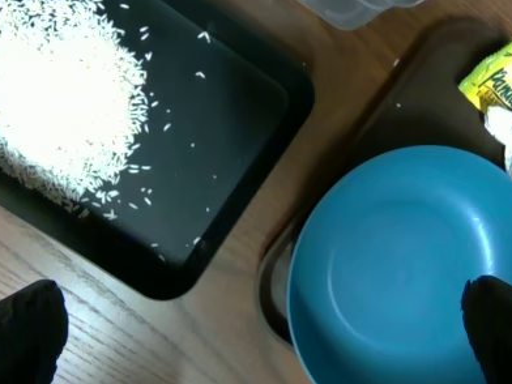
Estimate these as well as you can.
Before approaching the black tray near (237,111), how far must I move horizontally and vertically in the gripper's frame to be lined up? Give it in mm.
18 to the left and 43 down
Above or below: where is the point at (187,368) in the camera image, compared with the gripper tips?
below
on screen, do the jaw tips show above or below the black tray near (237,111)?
below
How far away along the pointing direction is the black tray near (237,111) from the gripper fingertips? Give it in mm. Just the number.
235
